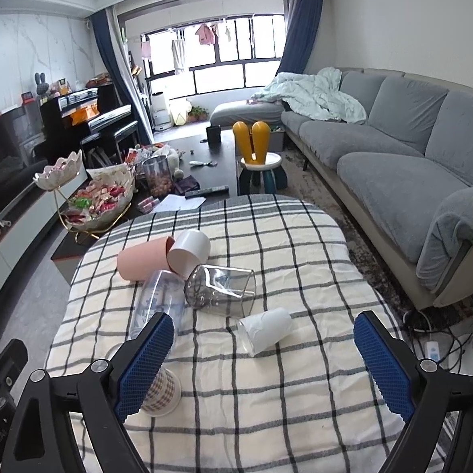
(1) Which side of the pink cup near (138, 261), right or left as the camera sees it, would you poke so that it slides closer to the white plastic cup near (263, 330)?
A) right
B) left
Solution: B
(2) If the gripper is at the image centre, which way, right or left, must it move in the image to get away from the pink cup near (138, 261)?
A) left
B) right
Solution: B
